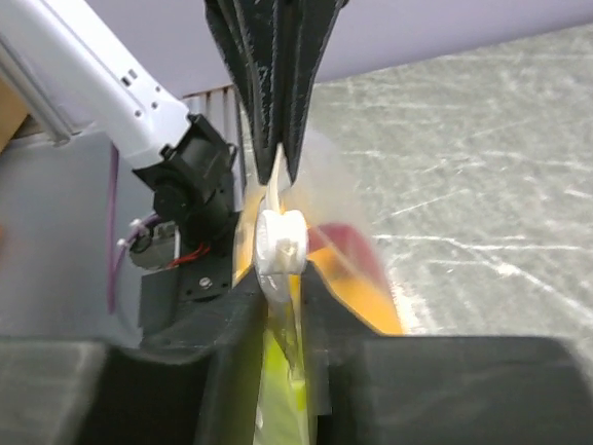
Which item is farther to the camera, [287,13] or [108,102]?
[108,102]

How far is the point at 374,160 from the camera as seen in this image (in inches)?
20.93

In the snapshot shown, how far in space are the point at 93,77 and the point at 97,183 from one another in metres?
0.302

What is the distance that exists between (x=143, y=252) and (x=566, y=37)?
27.94 inches

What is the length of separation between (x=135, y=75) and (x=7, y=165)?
45.0cm

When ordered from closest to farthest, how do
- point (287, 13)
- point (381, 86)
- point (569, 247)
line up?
point (287, 13) → point (569, 247) → point (381, 86)

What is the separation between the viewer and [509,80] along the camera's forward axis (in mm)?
587

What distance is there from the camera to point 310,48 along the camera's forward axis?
126mm

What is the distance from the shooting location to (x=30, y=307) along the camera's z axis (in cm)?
47.0

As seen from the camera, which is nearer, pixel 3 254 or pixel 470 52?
pixel 3 254

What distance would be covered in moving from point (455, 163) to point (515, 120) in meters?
0.116

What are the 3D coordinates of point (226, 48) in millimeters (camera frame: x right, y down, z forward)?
(-28, -69, 160)

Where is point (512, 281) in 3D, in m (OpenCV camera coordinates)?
(0.216, 0.059, 0.401)

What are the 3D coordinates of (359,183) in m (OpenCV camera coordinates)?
(0.079, -0.049, 0.511)

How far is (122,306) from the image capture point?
451mm

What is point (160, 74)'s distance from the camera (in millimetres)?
655

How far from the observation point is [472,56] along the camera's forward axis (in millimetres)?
637

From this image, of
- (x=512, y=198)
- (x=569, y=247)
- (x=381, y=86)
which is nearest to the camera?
(x=569, y=247)

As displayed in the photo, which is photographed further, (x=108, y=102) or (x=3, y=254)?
(x=3, y=254)

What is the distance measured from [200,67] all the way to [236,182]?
240 mm

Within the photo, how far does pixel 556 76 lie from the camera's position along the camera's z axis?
57.6 centimetres

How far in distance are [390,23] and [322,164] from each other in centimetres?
28.5

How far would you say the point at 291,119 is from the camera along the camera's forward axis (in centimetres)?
13.7
